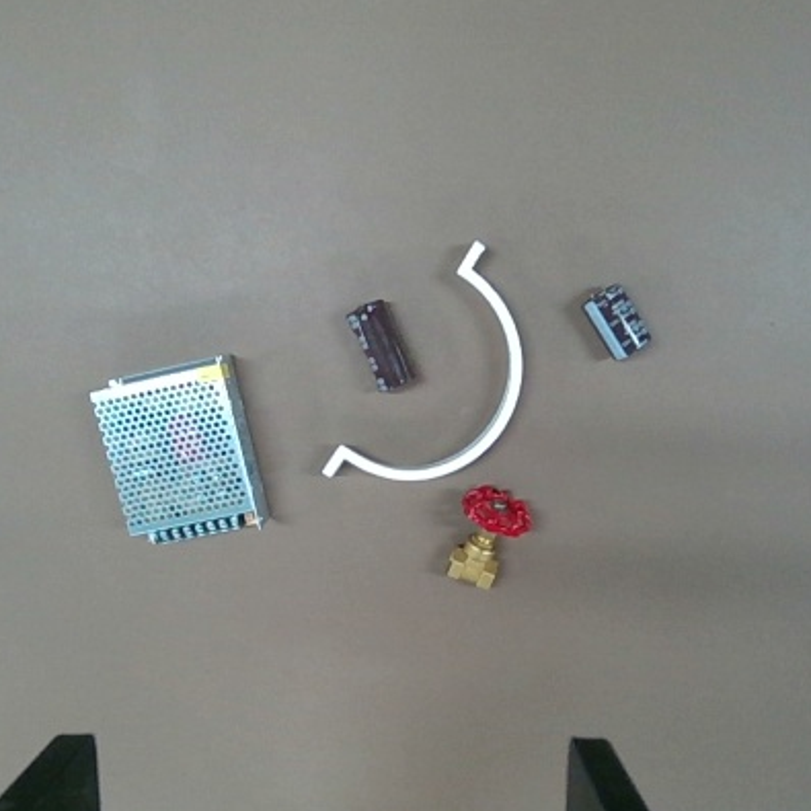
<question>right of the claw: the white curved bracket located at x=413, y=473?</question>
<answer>yes</answer>
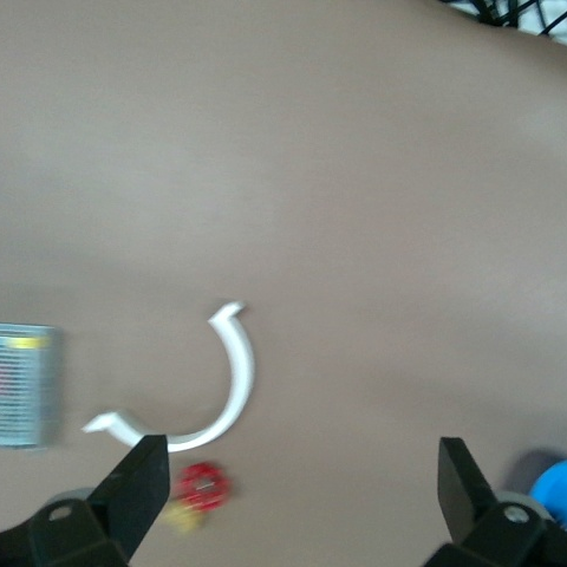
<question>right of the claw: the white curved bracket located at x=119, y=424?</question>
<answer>no</answer>
